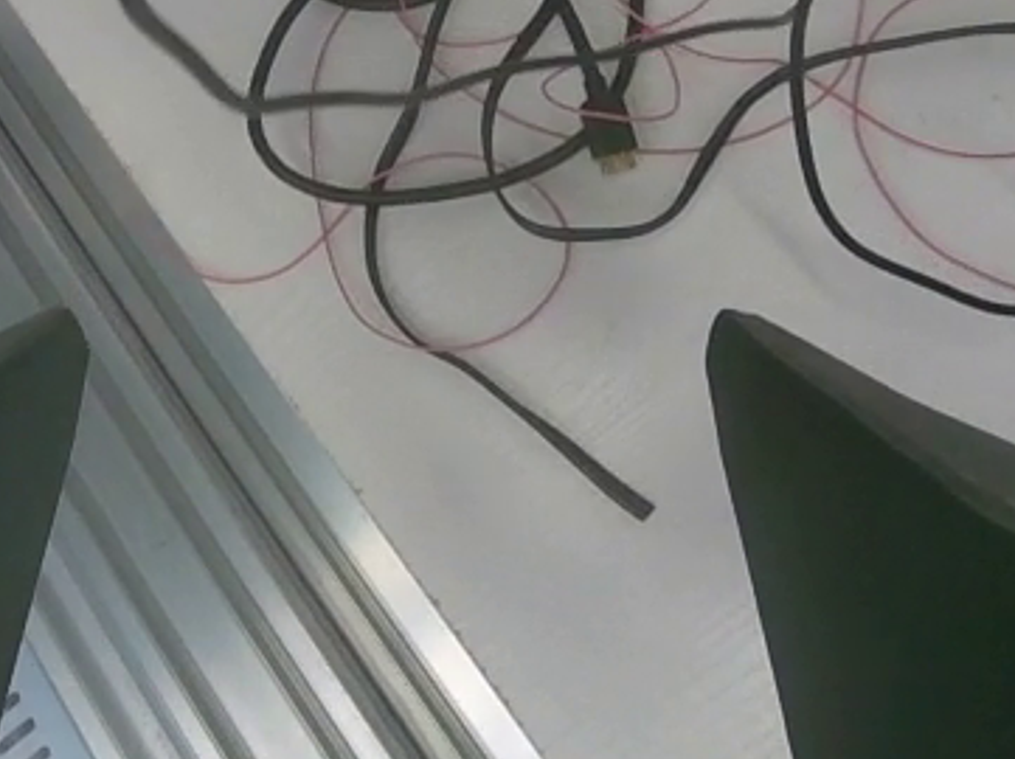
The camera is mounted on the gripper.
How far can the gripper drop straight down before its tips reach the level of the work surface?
I'd estimate 22.5 cm.

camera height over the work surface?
It's 36.9 cm up.

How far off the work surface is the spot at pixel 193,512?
It's 0.0 cm up.

